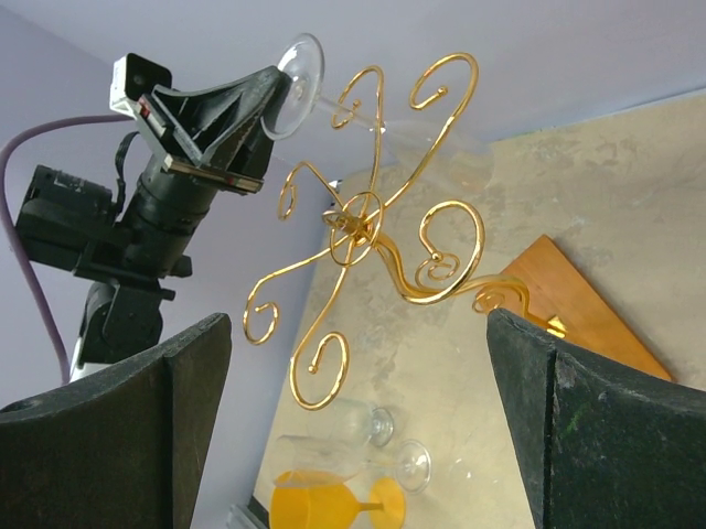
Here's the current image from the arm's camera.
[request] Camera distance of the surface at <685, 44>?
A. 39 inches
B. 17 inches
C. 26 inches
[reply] B.
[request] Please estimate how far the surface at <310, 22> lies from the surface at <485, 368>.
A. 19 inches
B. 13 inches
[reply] A.
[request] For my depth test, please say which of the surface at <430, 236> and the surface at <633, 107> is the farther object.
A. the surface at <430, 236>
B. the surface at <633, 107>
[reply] A.
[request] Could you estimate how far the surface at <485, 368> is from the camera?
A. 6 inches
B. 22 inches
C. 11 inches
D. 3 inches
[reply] B.
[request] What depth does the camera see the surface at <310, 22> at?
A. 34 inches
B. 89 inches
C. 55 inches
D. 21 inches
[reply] D.
